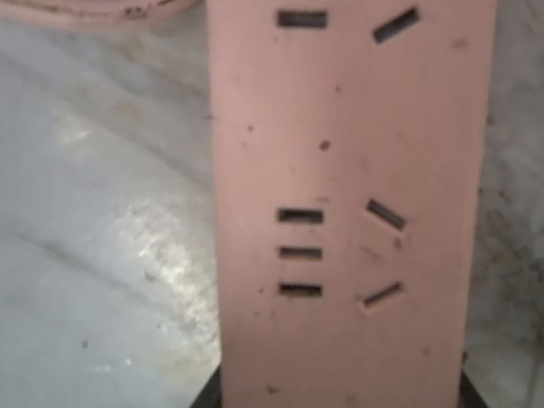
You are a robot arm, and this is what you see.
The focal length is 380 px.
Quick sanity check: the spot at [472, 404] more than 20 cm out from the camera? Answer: Nope
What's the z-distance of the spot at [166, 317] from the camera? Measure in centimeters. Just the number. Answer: 12
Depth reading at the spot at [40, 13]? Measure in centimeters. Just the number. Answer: 10
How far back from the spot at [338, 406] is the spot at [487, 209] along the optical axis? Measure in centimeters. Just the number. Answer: 3
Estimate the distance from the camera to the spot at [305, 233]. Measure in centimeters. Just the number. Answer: 6
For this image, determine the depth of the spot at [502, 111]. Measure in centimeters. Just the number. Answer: 10
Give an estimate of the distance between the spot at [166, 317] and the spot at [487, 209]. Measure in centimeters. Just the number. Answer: 10
